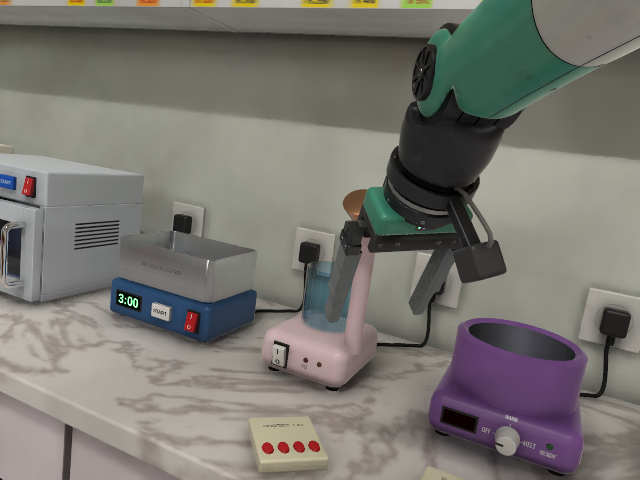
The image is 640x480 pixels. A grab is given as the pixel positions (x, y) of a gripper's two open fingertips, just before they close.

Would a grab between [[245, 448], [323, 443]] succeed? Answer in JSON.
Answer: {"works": true}

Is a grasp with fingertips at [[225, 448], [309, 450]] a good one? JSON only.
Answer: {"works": false, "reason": "finger_hits_object"}

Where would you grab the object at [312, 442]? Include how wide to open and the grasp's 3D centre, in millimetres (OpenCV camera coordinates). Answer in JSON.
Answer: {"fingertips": [[242, 447], [326, 444]], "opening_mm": 90, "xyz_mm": [-36, 214, 522]}

